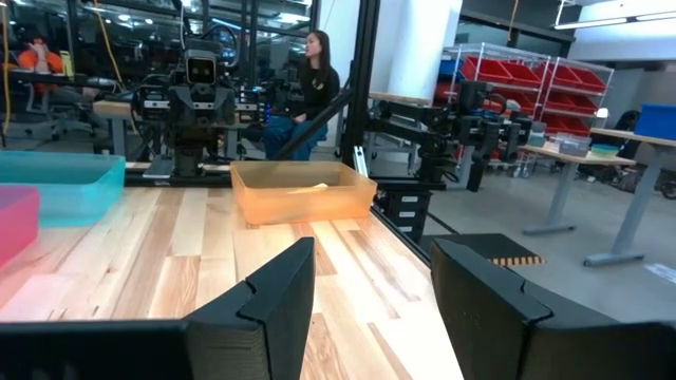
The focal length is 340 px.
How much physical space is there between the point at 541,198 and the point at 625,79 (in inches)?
99.80

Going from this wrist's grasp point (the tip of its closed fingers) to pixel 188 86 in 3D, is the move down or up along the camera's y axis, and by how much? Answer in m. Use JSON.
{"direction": "up", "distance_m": 0.196}

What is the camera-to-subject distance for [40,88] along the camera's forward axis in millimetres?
3618

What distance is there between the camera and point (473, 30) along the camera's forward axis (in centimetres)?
544.9

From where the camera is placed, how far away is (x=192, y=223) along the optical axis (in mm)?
560

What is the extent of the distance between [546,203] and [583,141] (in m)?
1.441

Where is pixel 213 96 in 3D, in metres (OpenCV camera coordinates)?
(-0.212, -0.160, 0.565)

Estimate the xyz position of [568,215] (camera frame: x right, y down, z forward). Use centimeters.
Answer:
(254.4, 25.4, 379.7)

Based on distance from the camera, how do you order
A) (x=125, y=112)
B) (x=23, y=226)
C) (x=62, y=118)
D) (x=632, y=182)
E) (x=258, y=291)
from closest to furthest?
1. (x=258, y=291)
2. (x=23, y=226)
3. (x=125, y=112)
4. (x=62, y=118)
5. (x=632, y=182)

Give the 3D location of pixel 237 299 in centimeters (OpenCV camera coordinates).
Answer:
(-2.0, 2.1, 6.6)

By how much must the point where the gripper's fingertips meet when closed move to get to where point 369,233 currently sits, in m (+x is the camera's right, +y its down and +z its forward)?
(0.038, 0.052, 0.492)

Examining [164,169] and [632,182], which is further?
[632,182]

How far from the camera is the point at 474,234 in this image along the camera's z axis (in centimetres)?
289.7

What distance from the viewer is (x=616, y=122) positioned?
16.899 ft

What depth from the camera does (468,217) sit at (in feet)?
10.980

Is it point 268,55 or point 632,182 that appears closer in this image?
point 268,55

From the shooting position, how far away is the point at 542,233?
319.2 cm

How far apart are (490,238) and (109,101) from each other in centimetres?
285.8

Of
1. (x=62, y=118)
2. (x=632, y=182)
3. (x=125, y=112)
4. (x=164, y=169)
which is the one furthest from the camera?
(x=632, y=182)

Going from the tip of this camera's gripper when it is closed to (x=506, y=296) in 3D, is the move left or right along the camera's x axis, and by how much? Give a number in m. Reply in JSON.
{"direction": "right", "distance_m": 0.023}

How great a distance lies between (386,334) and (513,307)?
328 mm

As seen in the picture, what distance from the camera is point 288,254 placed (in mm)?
90

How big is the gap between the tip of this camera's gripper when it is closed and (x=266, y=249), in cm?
42.2

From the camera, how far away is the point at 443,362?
33.6 cm

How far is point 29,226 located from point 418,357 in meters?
0.504

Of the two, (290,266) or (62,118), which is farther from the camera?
(62,118)

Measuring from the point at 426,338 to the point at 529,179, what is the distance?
5.504 meters
